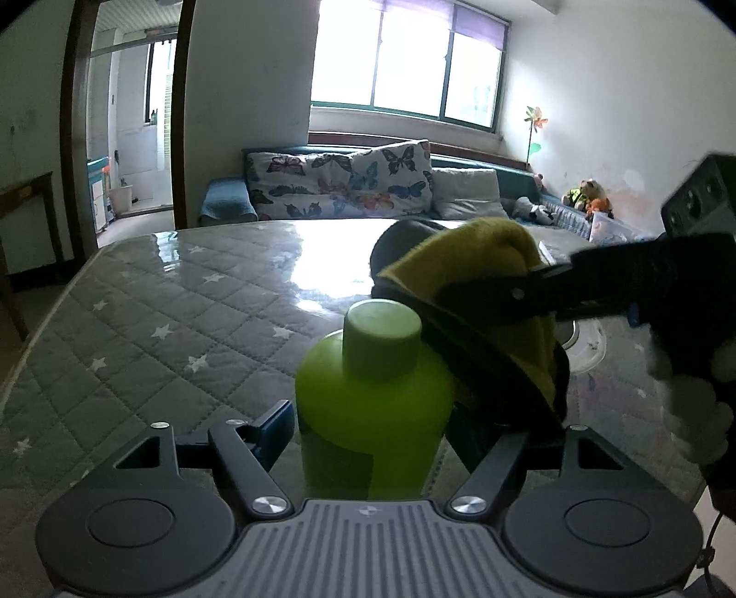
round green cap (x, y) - [382, 331]
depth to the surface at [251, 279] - 0.39 m.
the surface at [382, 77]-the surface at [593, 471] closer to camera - The surface at [593, 471].
